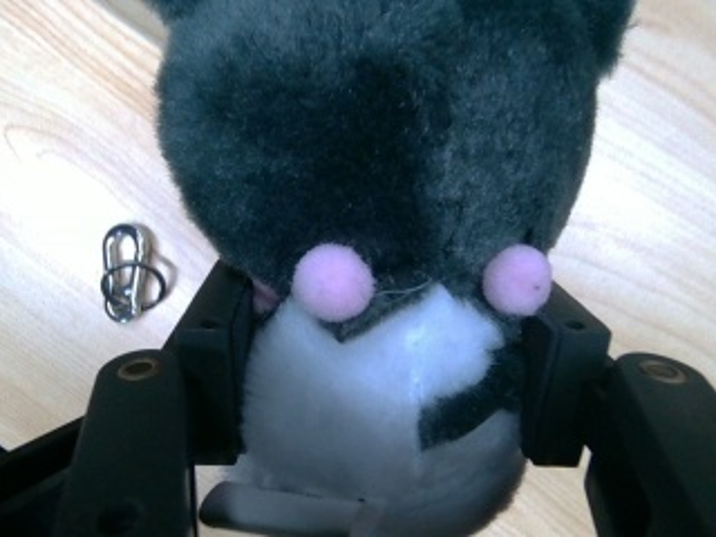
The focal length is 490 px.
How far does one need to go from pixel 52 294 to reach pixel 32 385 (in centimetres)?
4.9

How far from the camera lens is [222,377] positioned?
0.074 metres

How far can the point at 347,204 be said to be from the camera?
0.072 m

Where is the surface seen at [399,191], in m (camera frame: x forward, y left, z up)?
(0.071, -0.006, 0.011)

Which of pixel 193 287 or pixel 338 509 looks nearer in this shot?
pixel 338 509

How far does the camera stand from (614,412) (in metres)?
0.070

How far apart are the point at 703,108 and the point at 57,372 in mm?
347

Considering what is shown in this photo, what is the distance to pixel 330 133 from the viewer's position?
68mm

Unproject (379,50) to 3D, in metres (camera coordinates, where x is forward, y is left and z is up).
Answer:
(0.064, -0.003, 0.029)

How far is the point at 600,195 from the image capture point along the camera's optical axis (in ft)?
0.800

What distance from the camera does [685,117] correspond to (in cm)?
24.4

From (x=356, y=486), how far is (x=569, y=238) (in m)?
0.201

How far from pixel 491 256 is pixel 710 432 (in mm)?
35

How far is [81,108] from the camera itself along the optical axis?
0.763ft

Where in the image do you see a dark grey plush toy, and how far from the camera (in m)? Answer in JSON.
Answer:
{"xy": [372, 144], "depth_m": 0.069}

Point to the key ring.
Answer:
(126, 271)

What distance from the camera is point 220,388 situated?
7.5cm

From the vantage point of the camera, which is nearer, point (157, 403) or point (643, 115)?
point (157, 403)

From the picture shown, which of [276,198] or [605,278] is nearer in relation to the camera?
[276,198]
